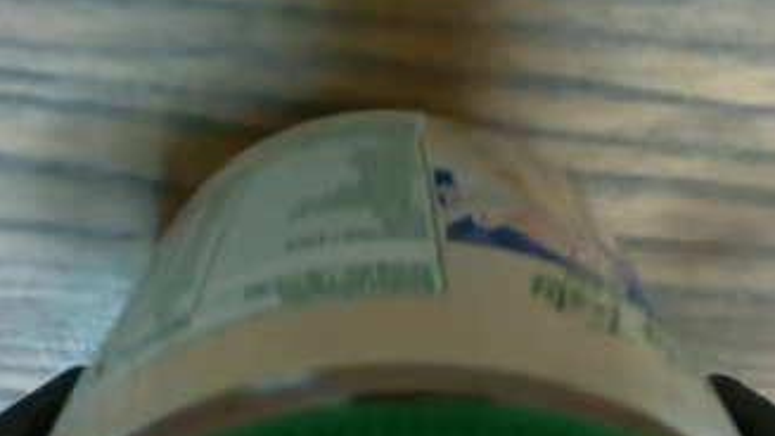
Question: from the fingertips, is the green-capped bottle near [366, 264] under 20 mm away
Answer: no

